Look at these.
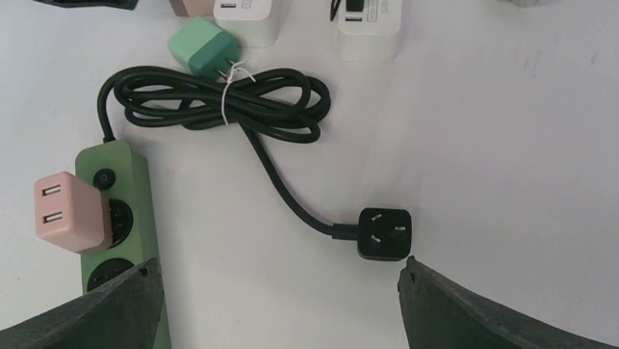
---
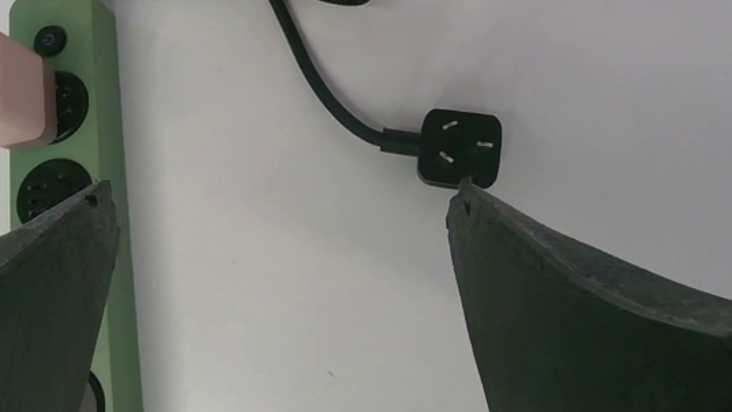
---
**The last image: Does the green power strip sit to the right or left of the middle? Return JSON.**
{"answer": "left"}

